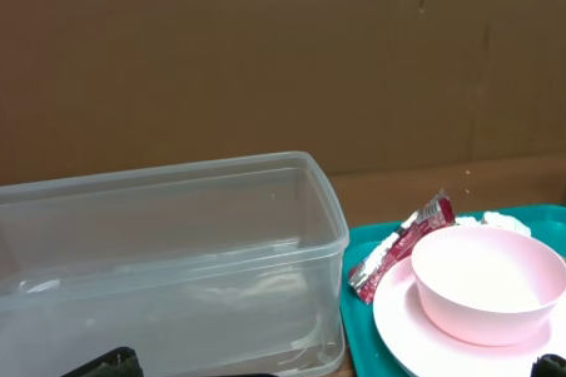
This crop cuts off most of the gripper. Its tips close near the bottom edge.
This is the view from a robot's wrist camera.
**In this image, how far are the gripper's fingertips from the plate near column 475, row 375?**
roughly 8.9 in

